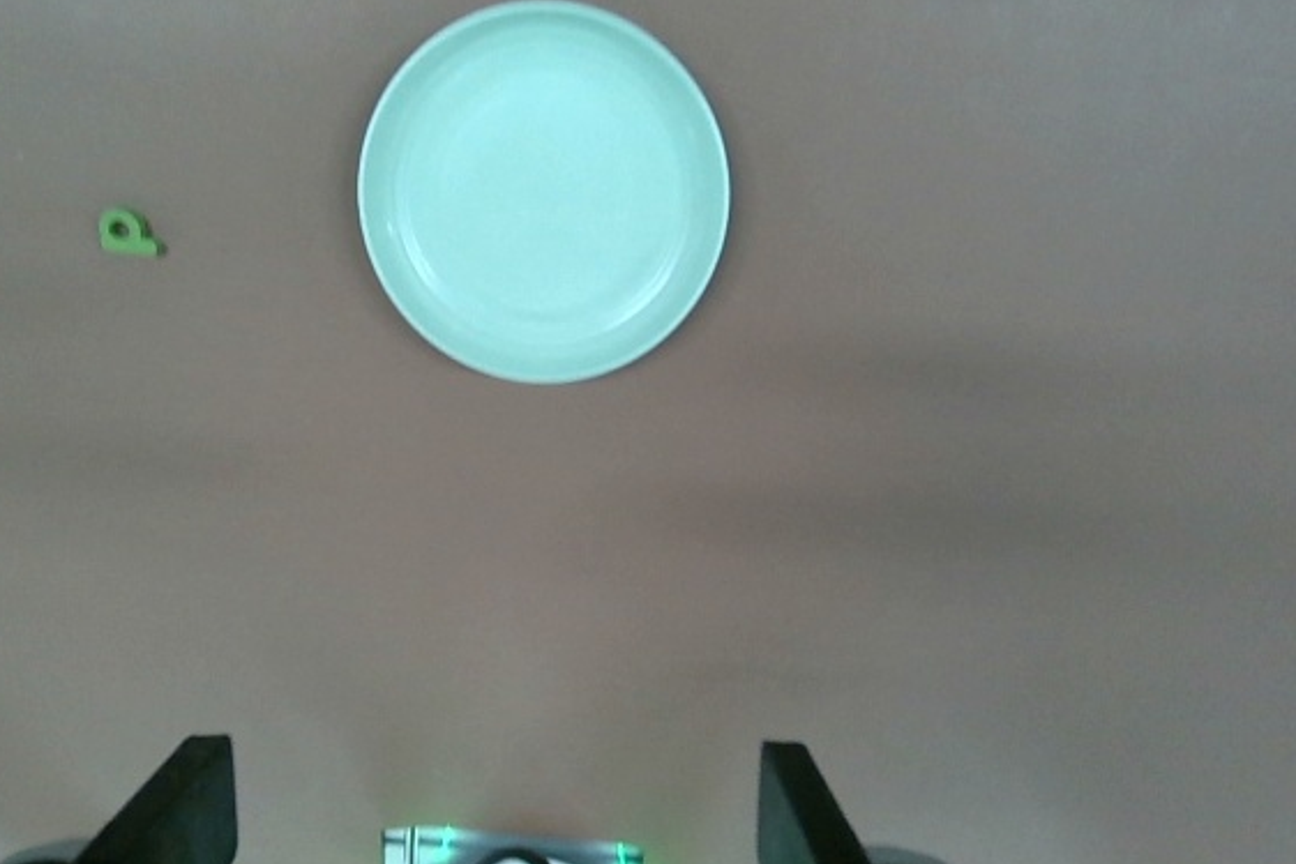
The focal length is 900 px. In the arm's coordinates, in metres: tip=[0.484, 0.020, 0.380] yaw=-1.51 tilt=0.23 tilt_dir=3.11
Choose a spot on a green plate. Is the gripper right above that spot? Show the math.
Green plate: pixel (545, 190)
Where the gripper would land: (552, 323)
Gap right in the picture: about -0.003 m
Gap up in the picture: about 0.074 m
Picture right, in the arm's axes = (cos(yaw), sin(yaw)) = (cos(-1.51), sin(-1.51)) = (0.061, -0.998)
Picture up, in the arm's axes = (-sin(yaw), cos(yaw)) = (0.998, 0.061)
Move = gap right * picture right + gap up * picture up = -0.003 * (0.061, -0.998) + 0.074 * (0.998, 0.061) = (0.074, 0.008) m
New position = tip + move = (0.484, 0.020) + (0.074, 0.008) = (0.558, 0.028) m
Distance to move = sqrt(0.074^2 + 0.008^2) = 0.074 m
Lined up (within 0.02 m)? 0.074 >= 0.02, so no
